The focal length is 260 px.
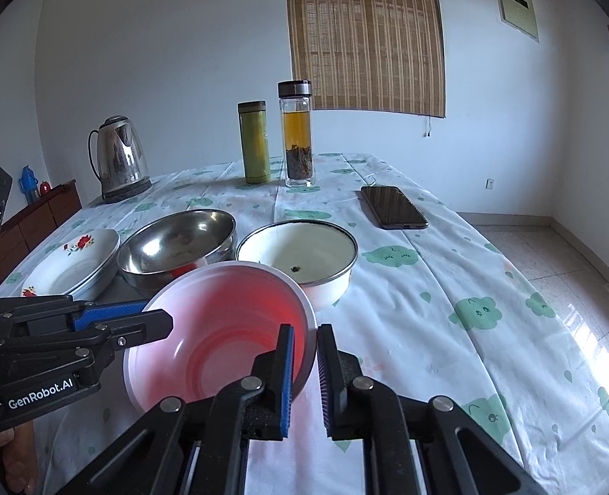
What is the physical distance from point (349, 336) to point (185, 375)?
0.127 metres

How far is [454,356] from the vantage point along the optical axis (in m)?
0.169

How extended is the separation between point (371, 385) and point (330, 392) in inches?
0.54

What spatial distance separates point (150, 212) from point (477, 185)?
241.5 cm

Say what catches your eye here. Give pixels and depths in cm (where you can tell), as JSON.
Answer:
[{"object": "steel kettle", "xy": [120, 158], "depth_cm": 57.0}, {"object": "pink plastic bowl", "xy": [223, 329], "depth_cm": 17.2}, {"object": "white enamel bowl", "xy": [300, 252], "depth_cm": 27.7}, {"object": "tiled floor", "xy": [577, 260]}, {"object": "steel bowl", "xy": [176, 243], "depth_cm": 27.3}, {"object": "black phone", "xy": [393, 214], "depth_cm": 37.7}]

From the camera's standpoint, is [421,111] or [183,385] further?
[421,111]

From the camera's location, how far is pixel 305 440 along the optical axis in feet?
0.416

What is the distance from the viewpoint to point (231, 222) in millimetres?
253

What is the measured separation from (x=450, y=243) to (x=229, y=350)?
29.5 cm

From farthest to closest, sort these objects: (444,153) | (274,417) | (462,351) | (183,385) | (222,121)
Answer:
(444,153), (222,121), (462,351), (183,385), (274,417)

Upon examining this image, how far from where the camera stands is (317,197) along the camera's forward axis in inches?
18.14

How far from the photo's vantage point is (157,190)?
0.611m

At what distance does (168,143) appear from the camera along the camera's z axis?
1692 millimetres

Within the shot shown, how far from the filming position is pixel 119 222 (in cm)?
44.6

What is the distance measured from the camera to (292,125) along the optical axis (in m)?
0.471

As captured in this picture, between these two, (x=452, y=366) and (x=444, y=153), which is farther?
(x=444, y=153)

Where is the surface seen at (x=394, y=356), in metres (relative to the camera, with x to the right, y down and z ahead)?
(0.068, 0.081, 0.177)

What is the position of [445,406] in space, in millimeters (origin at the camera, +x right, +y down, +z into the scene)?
(44, 48, 61)
